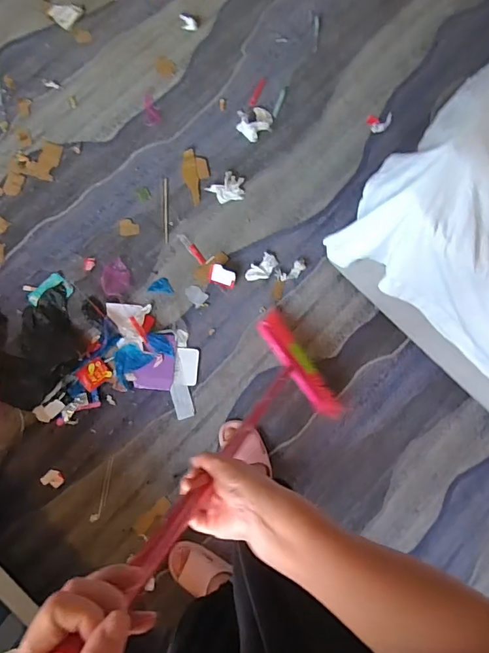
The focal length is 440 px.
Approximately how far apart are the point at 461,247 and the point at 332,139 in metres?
0.675

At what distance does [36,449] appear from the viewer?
111.2cm

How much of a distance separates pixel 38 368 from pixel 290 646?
91.5 centimetres

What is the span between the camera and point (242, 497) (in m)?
0.426

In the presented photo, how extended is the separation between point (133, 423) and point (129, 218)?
0.562 metres

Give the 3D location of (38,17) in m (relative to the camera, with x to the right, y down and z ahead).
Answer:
(-0.612, -0.918, 1.300)

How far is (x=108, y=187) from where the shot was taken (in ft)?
3.999

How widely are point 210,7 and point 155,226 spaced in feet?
2.365

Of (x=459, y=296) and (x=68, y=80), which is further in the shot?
(x=68, y=80)

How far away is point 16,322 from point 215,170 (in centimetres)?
68.4

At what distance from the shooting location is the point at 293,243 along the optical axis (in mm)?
1253

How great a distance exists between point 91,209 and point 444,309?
0.931 meters

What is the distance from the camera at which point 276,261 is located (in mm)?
1239

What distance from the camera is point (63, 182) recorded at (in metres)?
1.203

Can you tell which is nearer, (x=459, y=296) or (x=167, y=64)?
(x=459, y=296)

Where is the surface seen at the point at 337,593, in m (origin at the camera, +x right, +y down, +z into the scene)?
(0.076, 0.219, 0.359)

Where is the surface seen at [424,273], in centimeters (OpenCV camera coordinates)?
(36.3, -10.6, 88.1)

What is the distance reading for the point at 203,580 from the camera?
3.508 ft

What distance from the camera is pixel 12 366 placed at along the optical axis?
111.2 centimetres

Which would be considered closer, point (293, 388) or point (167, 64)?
point (293, 388)

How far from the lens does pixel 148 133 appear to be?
4.139 ft

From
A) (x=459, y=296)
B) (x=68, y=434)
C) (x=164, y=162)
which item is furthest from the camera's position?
(x=164, y=162)

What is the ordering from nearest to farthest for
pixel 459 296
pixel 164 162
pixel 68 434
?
pixel 459 296 < pixel 68 434 < pixel 164 162
